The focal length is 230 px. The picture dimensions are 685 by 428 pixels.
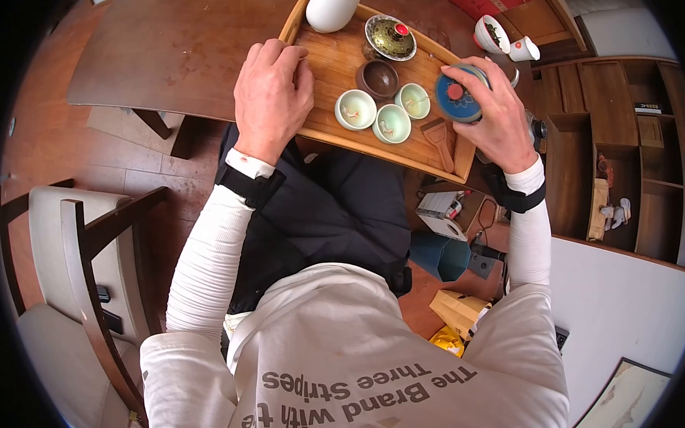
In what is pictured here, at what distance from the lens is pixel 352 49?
30.2 centimetres

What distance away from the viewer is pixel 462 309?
3.787ft

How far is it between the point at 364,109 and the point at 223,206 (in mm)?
230

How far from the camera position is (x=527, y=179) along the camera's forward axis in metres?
0.218

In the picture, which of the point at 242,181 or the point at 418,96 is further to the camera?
the point at 418,96

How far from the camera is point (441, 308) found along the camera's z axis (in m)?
1.259

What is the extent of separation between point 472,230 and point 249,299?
1.446 meters

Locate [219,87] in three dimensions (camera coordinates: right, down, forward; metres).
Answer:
(-0.171, -0.171, 0.253)

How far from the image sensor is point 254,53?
0.198 metres

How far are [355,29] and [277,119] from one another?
0.238 meters

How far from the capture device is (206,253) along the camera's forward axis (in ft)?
0.713

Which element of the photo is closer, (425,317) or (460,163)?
(460,163)

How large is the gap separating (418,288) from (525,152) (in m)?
1.252

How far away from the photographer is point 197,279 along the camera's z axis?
0.700ft

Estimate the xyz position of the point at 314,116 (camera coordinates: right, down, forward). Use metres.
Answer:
(-0.041, -0.138, 0.310)

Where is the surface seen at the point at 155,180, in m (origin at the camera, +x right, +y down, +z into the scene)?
(-0.801, -0.140, 0.754)

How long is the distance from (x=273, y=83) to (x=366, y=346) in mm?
330

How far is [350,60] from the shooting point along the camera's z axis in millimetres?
305

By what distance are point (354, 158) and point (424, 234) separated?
650 millimetres

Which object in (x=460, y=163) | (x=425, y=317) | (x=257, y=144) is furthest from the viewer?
(x=425, y=317)

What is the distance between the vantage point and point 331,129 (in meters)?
0.313

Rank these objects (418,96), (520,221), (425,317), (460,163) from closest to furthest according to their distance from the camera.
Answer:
1. (520,221)
2. (418,96)
3. (460,163)
4. (425,317)
